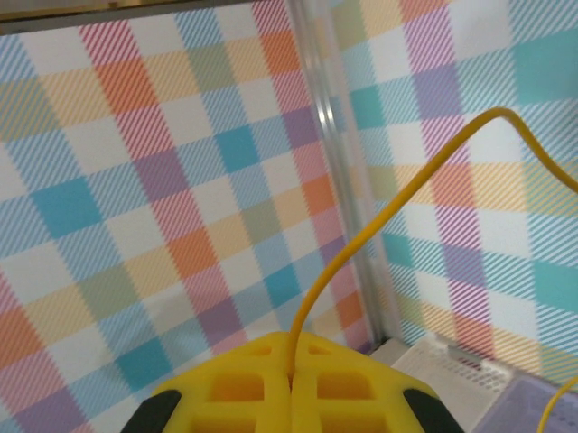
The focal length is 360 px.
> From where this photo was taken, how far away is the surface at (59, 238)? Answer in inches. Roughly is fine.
25
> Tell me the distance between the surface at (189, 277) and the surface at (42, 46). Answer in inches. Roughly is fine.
19
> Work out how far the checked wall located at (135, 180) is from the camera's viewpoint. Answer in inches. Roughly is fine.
27
